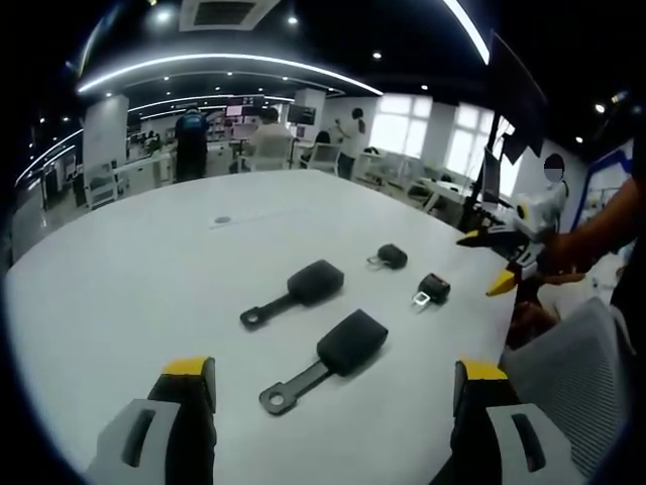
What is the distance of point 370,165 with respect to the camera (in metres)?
3.807

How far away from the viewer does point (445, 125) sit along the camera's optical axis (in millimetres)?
3207

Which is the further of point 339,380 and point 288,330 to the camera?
point 288,330

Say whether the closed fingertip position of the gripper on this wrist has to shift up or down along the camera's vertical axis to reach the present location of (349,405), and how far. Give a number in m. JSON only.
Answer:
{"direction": "down", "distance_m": 0.086}

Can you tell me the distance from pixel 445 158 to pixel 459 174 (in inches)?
17.21

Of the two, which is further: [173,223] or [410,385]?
[173,223]

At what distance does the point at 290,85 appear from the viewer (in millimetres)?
4155

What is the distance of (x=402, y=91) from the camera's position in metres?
3.522

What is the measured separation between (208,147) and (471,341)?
3197mm

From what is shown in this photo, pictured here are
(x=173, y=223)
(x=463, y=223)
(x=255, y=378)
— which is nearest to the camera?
(x=255, y=378)

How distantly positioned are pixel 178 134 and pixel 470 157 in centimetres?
460.7

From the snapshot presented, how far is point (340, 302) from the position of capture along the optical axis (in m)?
0.297

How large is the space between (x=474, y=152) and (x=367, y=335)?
433.6cm

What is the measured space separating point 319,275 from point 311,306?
45 mm

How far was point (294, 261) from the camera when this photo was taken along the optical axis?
0.366m

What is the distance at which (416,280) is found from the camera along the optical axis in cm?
37.1

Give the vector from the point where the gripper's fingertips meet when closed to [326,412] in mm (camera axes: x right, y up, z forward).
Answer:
(-9, -87, 48)

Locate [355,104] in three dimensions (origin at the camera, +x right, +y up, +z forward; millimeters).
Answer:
(608, 4049, 4513)

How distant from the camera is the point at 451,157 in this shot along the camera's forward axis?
3.343 meters

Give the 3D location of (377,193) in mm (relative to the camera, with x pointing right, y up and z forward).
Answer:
(191, 281, 876)

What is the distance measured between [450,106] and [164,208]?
15.590ft

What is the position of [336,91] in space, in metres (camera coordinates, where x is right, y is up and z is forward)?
(0.106, 4.475, 4.415)

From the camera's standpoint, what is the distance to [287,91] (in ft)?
14.576

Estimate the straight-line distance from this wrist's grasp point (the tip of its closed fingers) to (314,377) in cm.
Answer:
10.1

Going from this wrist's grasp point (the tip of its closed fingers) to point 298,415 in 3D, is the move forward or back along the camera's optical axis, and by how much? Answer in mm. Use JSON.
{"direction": "forward", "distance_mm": 41}

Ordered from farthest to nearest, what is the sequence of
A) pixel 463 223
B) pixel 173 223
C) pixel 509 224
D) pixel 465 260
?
pixel 463 223, pixel 465 260, pixel 173 223, pixel 509 224

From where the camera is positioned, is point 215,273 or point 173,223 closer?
point 215,273
